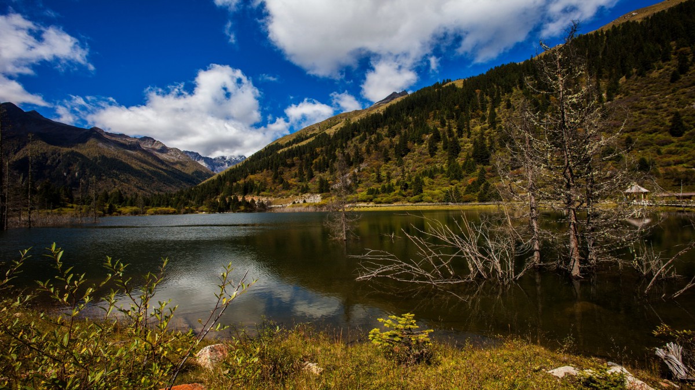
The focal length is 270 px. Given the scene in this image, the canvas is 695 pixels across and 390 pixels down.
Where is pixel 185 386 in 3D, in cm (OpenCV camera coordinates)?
(-312, 369, 521)

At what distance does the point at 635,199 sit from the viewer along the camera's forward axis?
1486 centimetres

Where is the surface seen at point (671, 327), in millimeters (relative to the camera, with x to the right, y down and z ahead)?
(13048, 5329, 10938)

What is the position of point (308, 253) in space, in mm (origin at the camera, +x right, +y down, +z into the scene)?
(-4295, 6459, 29844)

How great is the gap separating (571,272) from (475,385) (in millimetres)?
15213

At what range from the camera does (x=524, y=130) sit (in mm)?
17750

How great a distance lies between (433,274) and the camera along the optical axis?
19.6 metres

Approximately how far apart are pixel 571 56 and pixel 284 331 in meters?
19.9

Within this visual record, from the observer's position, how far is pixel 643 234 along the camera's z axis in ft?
50.5

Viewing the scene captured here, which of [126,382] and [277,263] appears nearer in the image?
[126,382]

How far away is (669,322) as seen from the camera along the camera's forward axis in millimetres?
11297

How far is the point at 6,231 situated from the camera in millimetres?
47656

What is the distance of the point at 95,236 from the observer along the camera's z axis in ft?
147

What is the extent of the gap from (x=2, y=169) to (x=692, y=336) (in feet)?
263

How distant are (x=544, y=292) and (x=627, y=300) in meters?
3.42

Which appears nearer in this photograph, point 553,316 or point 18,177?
point 553,316

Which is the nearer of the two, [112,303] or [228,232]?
[112,303]

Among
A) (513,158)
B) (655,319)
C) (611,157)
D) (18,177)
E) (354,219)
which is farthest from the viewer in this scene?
(18,177)

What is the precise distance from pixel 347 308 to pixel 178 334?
1176 centimetres

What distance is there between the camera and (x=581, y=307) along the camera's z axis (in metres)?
13.1

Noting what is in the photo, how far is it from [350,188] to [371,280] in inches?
810

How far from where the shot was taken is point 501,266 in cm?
2095

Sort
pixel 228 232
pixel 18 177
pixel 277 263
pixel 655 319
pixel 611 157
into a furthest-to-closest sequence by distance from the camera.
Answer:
pixel 18 177
pixel 228 232
pixel 277 263
pixel 611 157
pixel 655 319
